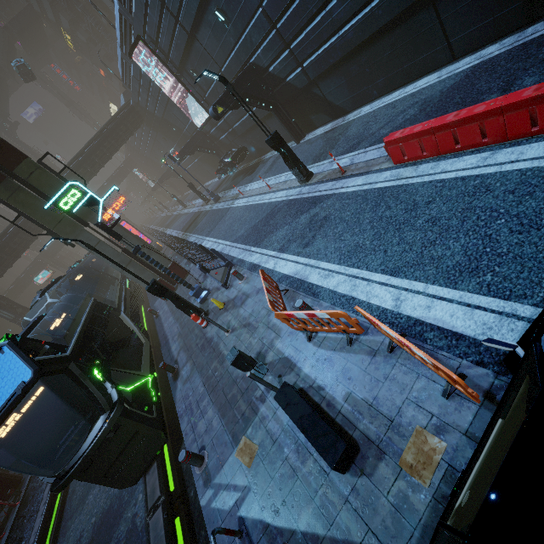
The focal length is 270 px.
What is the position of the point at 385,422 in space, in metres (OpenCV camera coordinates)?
(1.72, 2.29, 4.12)

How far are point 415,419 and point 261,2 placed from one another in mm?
16576

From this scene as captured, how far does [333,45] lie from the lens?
37.2 ft

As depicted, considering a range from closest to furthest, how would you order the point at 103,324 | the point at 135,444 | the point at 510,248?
1. the point at 510,248
2. the point at 135,444
3. the point at 103,324

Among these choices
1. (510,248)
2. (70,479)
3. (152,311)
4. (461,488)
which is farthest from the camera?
(152,311)

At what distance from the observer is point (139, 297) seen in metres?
20.5

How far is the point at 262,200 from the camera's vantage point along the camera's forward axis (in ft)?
50.3

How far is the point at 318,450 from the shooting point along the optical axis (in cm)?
416

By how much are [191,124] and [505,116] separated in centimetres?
2626

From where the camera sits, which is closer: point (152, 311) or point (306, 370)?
point (306, 370)

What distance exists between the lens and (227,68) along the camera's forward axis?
53.8 ft

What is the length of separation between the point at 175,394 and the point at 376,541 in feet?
23.7

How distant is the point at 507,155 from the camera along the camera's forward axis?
5.54 metres

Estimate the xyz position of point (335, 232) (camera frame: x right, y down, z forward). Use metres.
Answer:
(1.91, -1.19, 8.20)

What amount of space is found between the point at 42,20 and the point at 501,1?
269ft

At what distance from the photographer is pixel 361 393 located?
4.64 meters

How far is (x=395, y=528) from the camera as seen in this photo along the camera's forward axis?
3.34 m

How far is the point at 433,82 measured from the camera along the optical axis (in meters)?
9.61

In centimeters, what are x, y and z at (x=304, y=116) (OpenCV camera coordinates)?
(194, -923, 1609)

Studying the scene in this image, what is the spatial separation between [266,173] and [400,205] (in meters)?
12.9

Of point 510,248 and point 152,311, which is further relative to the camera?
point 152,311

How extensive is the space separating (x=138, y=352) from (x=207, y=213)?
1541 cm

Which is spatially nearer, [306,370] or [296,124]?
[306,370]
